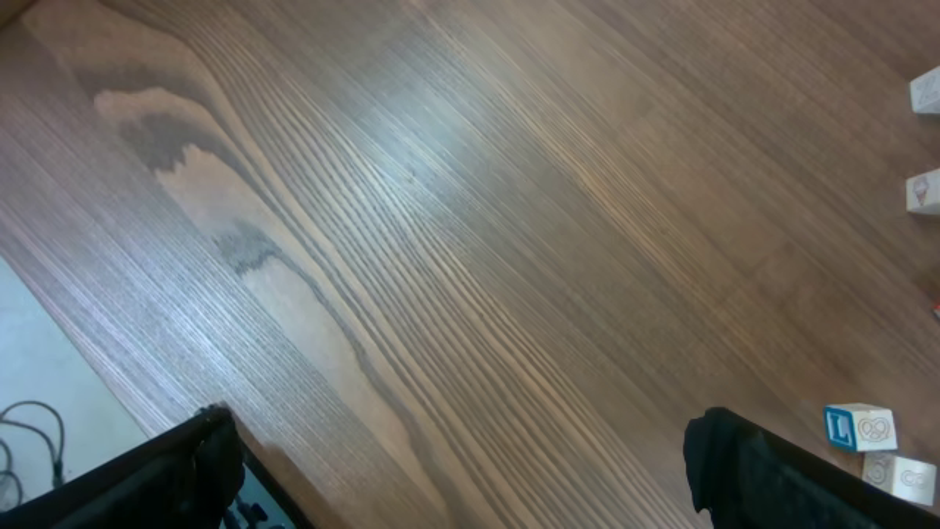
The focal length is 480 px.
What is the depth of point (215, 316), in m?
0.403
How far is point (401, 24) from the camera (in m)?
0.438
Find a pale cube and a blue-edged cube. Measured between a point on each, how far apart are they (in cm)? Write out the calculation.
Pale cube: pixel (899, 475), depth ≈ 35.4 cm
Blue-edged cube: pixel (859, 423), depth ≈ 35.8 cm
Offset across the image ≈ 4.5 cm
Depth offset = 35.8 − 35.4 = 0.4 cm
Distance = √(offset across the image² + depth offset²) = √(4.5² + 0.4²) = 4.5 cm
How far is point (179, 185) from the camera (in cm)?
41.9
